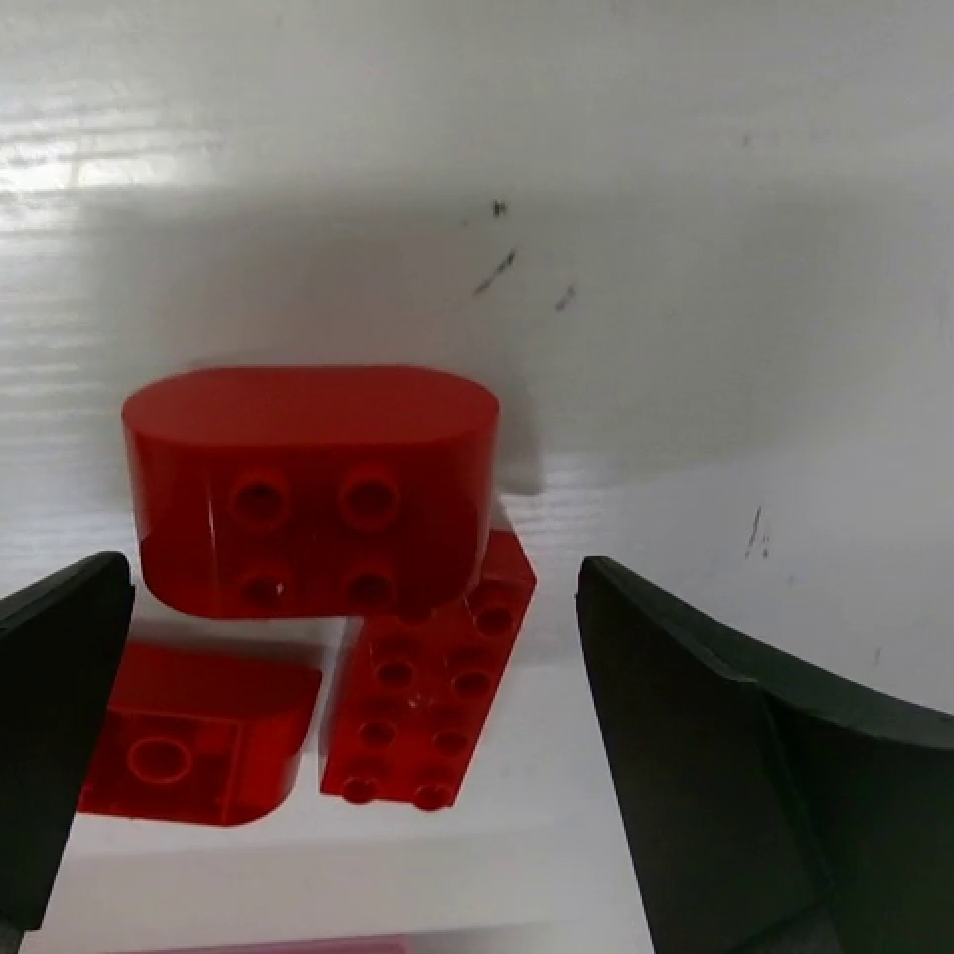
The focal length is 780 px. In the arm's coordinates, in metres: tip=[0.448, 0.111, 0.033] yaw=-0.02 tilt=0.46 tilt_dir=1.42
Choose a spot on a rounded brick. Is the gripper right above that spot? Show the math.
Rounded brick: pixel (309, 487)
Going straight down, the gripper lands at: (348, 529)
Offset right in the image ≈ -0.006 m
Offset up in the image ≈ 0.029 m
Image right, in the arm's axes = (cos(yaw), sin(yaw)) = (cos(-0.02), sin(-0.02)) = (1.000, -0.020)
Image up, in the arm's axes = (-sin(yaw), cos(yaw)) = (0.020, 1.000)
Move = offset right * image right + offset up * image up = -0.006 * (1.000, -0.020) + 0.029 * (0.020, 1.000) = (-0.005, 0.029) m
Target = tip + move = (0.448, 0.111) + (-0.005, 0.029) = (0.443, 0.140) m
Length of the move = sqrt((-0.005)^2 + 0.029^2) = 0.029 m
Lined up (within 0.02 m)? 0.029 >= 0.02, so no
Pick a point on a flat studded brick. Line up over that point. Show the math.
Flat studded brick: pixel (428, 686)
Going straight down, the gripper lands at: (348, 529)
Offset right in the image ≈ 0.016 m
Offset up in the image ≈ -0.027 m
Image right, in the arm's axes = (cos(yaw), sin(yaw)) = (cos(-0.02), sin(-0.02)) = (1.000, -0.020)
Image up, in the arm's axes = (-sin(yaw), cos(yaw)) = (0.020, 1.000)
Move = offset right * image right + offset up * image up = 0.016 * (1.000, -0.020) + (-0.027) * (0.020, 1.000) = (0.015, -0.027) m
Target = tip + move = (0.448, 0.111) + (0.015, -0.027) = (0.463, 0.084) m
Length of the move = sqrt(0.015^2 + (-0.027)^2) = 0.031 m
Already lined up (within 0.02 m)? 0.031 >= 0.02, so no
